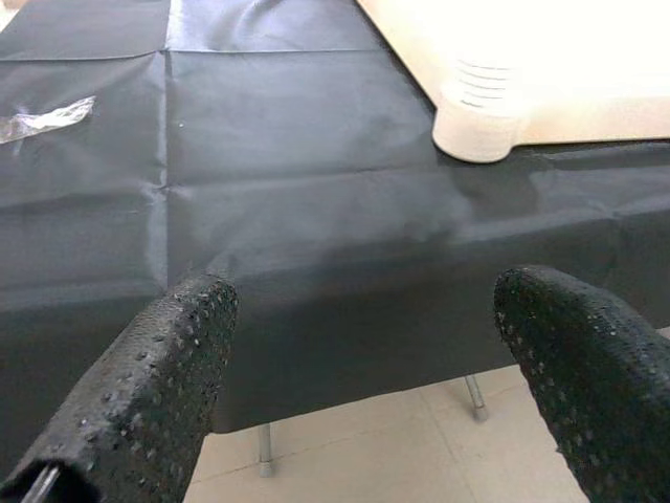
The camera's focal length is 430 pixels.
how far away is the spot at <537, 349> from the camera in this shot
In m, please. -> 0.084 meters
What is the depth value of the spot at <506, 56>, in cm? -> 25.9 centimeters
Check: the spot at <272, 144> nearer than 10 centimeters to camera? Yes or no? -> no
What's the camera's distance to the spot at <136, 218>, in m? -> 0.224 meters
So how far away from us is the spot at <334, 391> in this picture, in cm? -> 26.1 centimeters
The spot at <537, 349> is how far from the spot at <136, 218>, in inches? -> 8.2 inches
